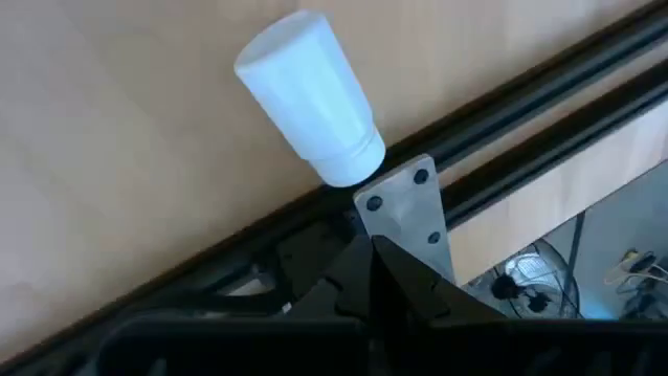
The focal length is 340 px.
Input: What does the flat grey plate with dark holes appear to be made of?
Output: It appears to be made of metal.
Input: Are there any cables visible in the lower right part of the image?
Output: Yes, there are.
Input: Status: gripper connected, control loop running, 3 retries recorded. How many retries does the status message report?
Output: 3 retries.
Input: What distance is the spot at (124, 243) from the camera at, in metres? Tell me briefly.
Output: It's 0.173 metres away.
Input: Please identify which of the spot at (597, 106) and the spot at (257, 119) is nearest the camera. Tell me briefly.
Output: The spot at (257, 119) is nearer.
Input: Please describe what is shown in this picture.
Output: A white, bottle-like object lies on a light wooden surface beside black rails and a metal plate, with a dark gripper at the lower edge and some cables on the floor beyond.
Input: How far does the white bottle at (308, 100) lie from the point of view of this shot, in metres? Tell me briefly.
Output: It's roughly 0.134 metres from the lens.
